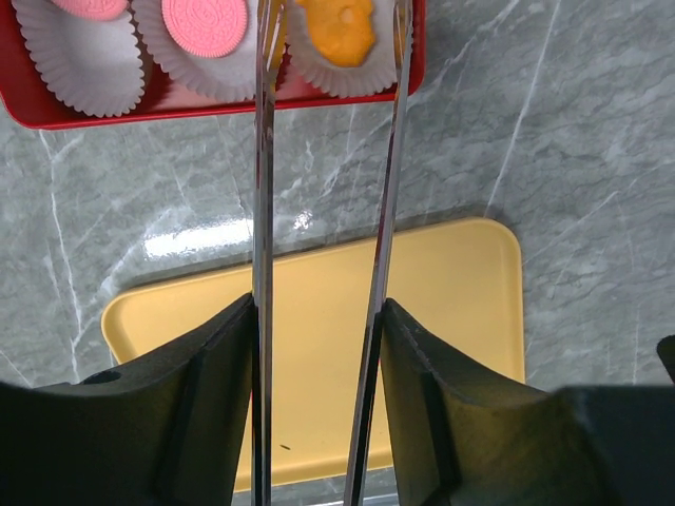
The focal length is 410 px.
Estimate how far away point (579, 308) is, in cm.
32.0
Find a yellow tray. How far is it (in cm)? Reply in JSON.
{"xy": [456, 276], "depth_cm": 30.2}
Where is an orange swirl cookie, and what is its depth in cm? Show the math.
Pixel: (339, 23)
Endpoints: (309, 33), (373, 33)
Apparent size = 373 - 309 = 64 px
Physical size: about 3.5 cm
Distance = focal length * physical size / apparent size = 410 * 3.5 / 64 = 22.4 cm
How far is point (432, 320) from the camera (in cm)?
31.8
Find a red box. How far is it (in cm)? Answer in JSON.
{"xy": [32, 104], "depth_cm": 20.5}
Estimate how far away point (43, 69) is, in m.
0.21
